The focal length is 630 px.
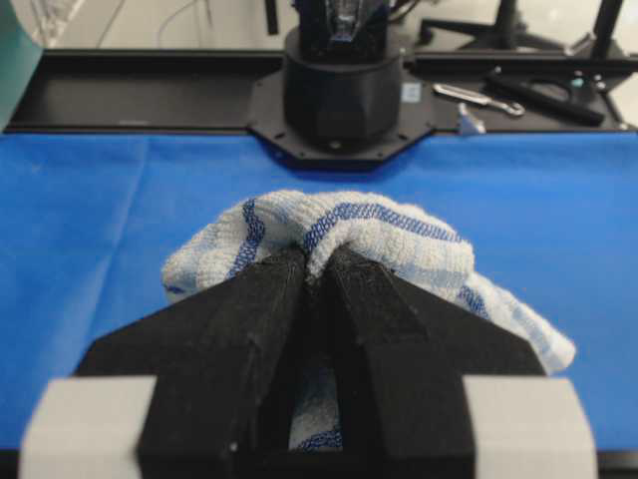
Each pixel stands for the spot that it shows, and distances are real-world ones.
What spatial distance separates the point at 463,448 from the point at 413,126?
0.625 metres

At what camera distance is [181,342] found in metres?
0.094

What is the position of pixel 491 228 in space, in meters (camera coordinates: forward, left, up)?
(0.585, -0.170, 0.007)

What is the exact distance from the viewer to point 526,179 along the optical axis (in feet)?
2.088

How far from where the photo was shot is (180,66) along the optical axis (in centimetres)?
82.3

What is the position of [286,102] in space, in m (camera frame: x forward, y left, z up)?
(0.679, 0.023, 0.142)

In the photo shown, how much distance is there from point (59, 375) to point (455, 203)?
38.1 centimetres

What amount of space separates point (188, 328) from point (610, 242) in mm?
550

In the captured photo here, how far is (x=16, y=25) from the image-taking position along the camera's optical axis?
778mm

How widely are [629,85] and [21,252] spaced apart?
28.34 inches

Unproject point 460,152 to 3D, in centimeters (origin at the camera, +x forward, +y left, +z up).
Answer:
(66.4, -15.9, 8.7)

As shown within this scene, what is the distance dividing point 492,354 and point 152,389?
4.7cm

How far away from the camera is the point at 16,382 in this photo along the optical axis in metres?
0.469

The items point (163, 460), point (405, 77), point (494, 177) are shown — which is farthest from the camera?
point (405, 77)

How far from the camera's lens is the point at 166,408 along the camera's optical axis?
0.084 metres

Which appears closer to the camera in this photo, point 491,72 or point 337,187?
point 337,187

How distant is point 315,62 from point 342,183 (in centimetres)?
12.2

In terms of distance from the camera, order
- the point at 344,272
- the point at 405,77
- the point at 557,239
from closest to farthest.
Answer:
1. the point at 344,272
2. the point at 557,239
3. the point at 405,77

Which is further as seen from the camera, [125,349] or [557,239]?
[557,239]

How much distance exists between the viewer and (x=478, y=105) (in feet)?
2.456

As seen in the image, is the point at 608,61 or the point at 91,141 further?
the point at 608,61

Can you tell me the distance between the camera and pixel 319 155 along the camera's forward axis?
643 millimetres

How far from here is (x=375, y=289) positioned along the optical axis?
4.68 inches
